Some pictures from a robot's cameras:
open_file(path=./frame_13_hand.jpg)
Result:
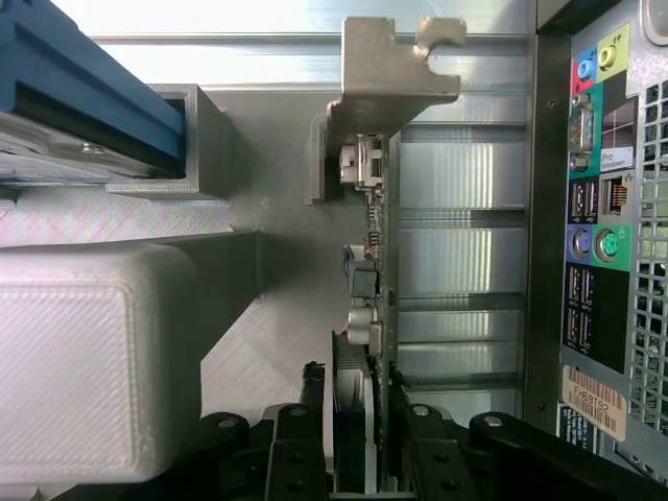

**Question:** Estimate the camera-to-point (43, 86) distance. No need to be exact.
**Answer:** 0.07 m.

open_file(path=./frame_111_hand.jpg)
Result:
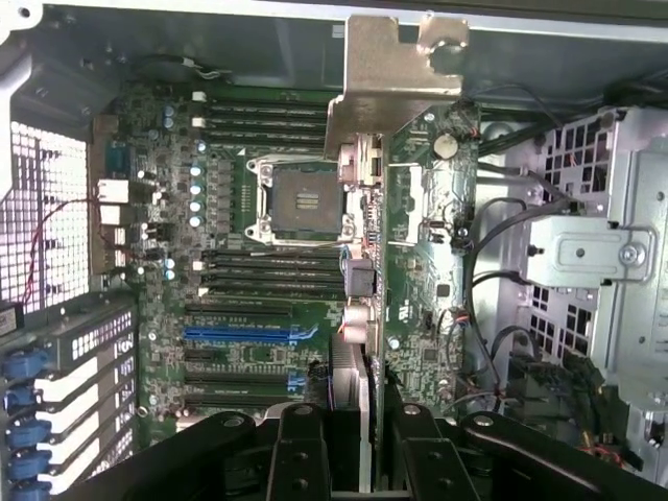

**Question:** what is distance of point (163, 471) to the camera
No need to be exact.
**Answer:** 0.08 m.

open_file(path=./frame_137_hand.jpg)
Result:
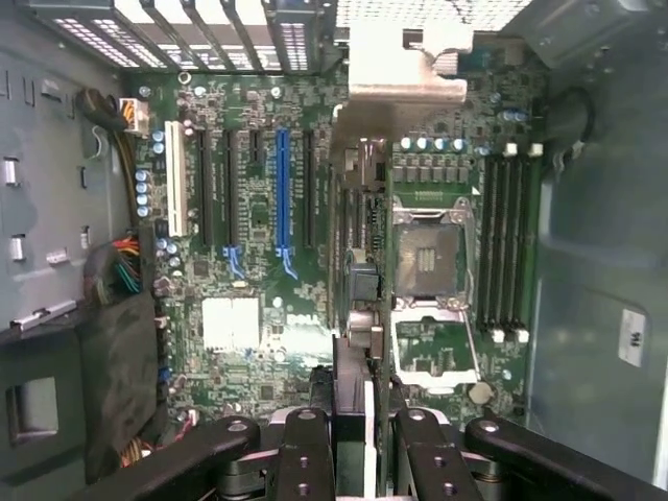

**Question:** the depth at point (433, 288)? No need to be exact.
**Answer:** 0.34 m.

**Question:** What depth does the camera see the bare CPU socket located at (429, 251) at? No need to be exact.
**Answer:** 0.33 m.

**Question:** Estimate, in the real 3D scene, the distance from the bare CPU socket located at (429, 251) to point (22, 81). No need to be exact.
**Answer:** 0.28 m.

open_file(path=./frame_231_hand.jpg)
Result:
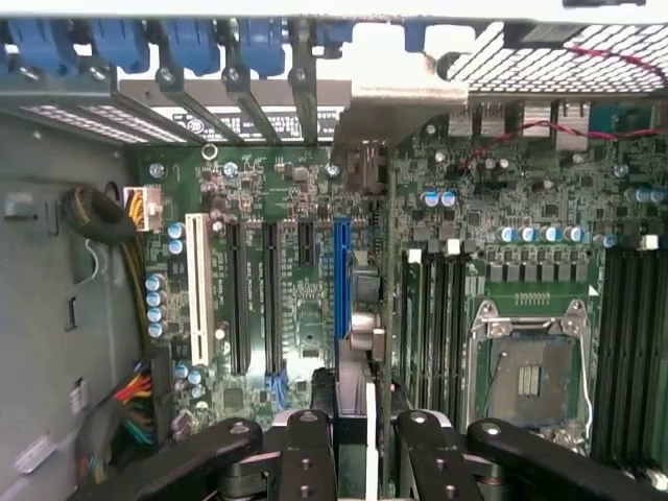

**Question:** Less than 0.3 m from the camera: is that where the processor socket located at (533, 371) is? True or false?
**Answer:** True.

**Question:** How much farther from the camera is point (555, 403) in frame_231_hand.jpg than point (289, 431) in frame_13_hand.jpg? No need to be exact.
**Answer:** 0.16 m.

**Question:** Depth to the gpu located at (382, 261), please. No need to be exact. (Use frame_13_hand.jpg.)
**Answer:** 0.12 m.

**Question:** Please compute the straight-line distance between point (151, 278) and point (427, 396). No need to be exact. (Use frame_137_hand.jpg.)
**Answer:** 0.25 m.

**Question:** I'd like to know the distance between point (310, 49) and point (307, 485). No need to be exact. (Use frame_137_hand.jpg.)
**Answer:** 0.25 m.

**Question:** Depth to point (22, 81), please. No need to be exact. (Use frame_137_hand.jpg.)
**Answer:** 0.21 m.

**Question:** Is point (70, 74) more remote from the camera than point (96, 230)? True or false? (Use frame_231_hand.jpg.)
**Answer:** False.

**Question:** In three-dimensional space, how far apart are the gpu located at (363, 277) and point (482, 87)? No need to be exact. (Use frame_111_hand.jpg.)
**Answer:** 0.25 m.

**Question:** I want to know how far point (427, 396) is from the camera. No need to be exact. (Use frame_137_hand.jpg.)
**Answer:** 0.35 m.

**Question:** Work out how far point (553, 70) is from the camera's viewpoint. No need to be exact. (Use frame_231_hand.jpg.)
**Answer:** 0.17 m.

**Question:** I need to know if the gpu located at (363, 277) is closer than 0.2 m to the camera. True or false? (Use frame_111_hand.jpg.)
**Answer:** True.

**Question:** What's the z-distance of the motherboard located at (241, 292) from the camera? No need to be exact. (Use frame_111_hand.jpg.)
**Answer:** 0.35 m.

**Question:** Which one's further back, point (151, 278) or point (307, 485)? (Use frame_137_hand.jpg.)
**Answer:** Point (151, 278).

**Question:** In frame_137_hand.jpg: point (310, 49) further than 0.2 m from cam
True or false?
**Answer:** True.

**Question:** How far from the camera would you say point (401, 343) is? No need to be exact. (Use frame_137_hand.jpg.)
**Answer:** 0.34 m.

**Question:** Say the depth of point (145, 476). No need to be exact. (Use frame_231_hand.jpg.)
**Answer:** 0.08 m.

